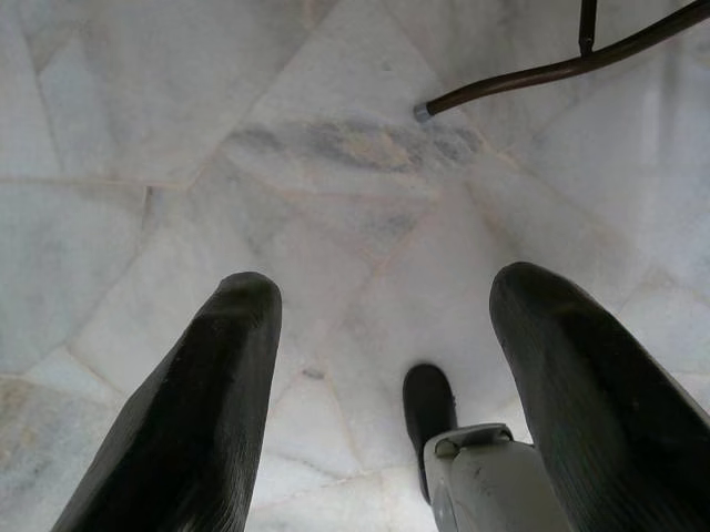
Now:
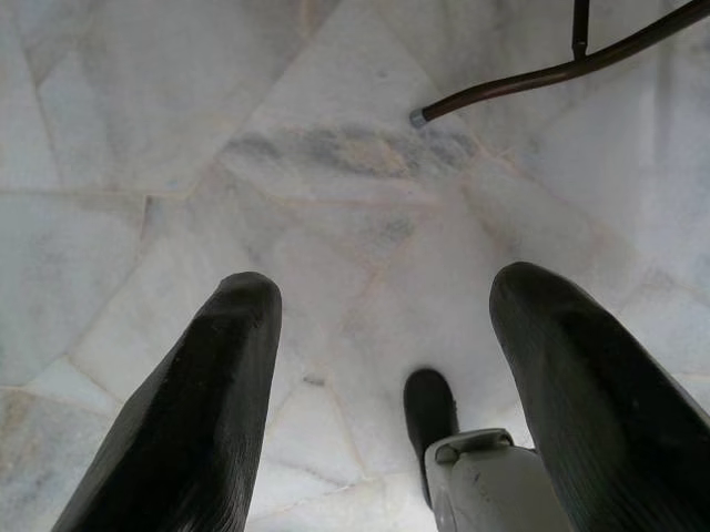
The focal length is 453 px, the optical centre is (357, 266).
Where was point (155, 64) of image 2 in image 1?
[158, 53]
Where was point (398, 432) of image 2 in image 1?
[397, 426]
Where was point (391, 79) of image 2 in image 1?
[395, 72]
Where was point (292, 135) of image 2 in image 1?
[295, 127]
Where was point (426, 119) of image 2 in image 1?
[430, 113]
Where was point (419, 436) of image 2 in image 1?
[418, 430]
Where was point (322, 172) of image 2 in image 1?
[324, 165]
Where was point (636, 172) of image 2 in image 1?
[639, 170]
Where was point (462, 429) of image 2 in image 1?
[460, 424]
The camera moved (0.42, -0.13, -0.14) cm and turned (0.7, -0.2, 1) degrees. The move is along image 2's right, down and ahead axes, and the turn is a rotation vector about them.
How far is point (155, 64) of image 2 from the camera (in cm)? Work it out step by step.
In image 1: (158, 53)
Lens distortion: small
Corrected for the turn = (158, 53) rotated by (-0.7, 0.2, -1) degrees = (157, 63)
Disparity in x = 157 - 155 = 2 px, too small to triangulate
Depth by eye ~ 76.1 cm
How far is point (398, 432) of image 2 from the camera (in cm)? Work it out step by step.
In image 1: (397, 426)
Lens distortion: small
Corrected for the turn = (397, 426) rotated by (-0.7, 0.2, -1) degrees = (402, 432)
Disparity in x = 402 - 398 = 4 px, too small to triangulate
Depth by eye ~ 64.2 cm
